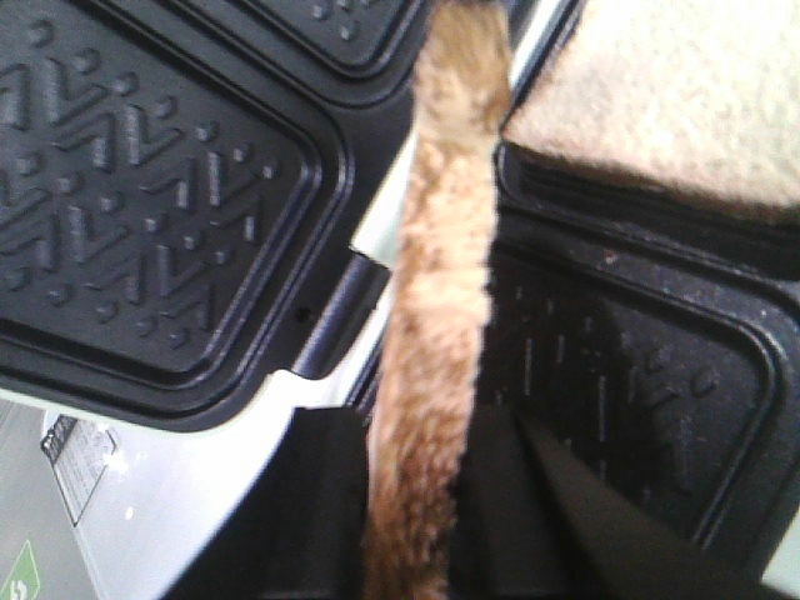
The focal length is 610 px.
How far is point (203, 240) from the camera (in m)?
0.209
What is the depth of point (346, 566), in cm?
7.4
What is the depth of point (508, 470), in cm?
9.1
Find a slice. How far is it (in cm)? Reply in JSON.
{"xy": [433, 314], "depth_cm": 9.5}
